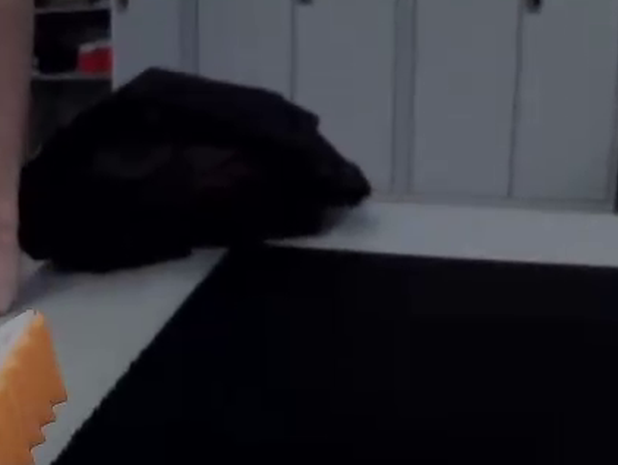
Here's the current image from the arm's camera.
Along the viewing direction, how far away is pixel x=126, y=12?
Approx. 3.262 m
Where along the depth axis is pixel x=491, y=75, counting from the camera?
Approx. 3.421 m
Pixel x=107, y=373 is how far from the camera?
Approx. 0.658 m
